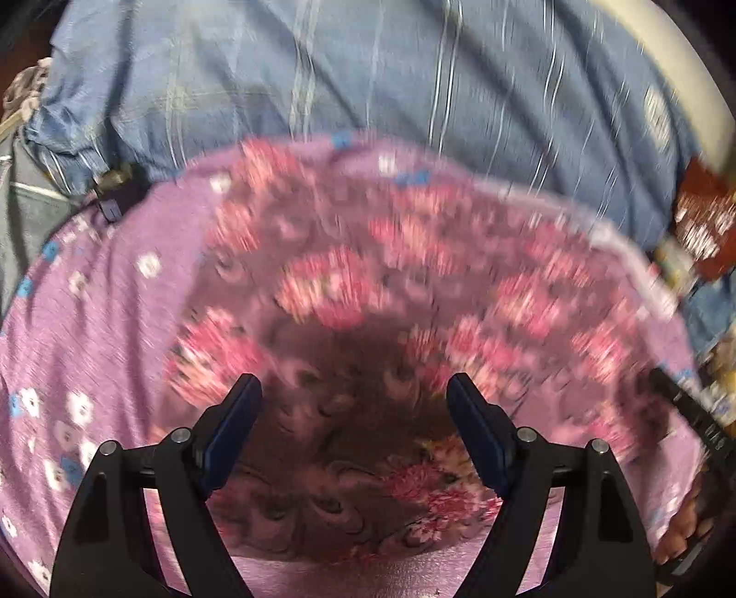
camera range to the blue checked bedsheet at (368, 82) (centimetres)	22.0
front-most of the surface at (151, 126), the rose-patterned cloth at (368, 331)	rose-patterned cloth at (368, 331)
lens-to-surface at (483, 182) distance (centimetres)	28.7
distance camera to the surface at (139, 242) (centimetres)	18.9
lens-to-surface at (413, 337) distance (centimetres)	15.8
how much farther the surface at (498, 348) is than the surface at (412, 520) (centimetres)	6.1
